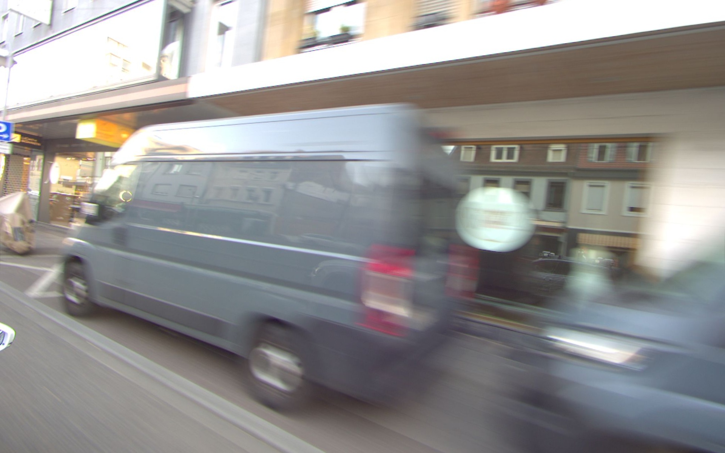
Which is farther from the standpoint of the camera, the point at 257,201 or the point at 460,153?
the point at 460,153

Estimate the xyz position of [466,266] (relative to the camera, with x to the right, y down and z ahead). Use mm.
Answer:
(1168, 329, 4232)

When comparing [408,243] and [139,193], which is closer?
[408,243]

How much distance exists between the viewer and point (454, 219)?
382cm

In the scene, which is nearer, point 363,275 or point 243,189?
point 363,275

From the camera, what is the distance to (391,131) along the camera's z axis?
263cm

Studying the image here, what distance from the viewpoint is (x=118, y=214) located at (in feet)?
13.8

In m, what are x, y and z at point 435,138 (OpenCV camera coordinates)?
(0.63, -0.82, 3.26)

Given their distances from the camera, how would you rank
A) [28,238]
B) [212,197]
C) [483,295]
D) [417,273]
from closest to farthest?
[417,273], [212,197], [28,238], [483,295]

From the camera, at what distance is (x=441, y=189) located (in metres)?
3.41

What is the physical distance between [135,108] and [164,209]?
20.3 ft

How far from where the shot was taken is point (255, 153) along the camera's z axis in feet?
10.6

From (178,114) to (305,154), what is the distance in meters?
7.16

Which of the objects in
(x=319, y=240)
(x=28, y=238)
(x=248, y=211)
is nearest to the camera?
(x=319, y=240)

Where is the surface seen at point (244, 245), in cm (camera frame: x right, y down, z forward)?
(-102, 8, 319)

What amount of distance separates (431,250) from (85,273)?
169 inches

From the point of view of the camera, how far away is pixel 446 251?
11.9 ft

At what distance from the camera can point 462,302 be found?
13.6 ft

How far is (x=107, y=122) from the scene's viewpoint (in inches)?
407

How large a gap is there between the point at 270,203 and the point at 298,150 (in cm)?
48

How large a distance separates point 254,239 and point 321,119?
1098 mm

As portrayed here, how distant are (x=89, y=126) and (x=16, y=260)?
403cm

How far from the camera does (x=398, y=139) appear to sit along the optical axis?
257cm
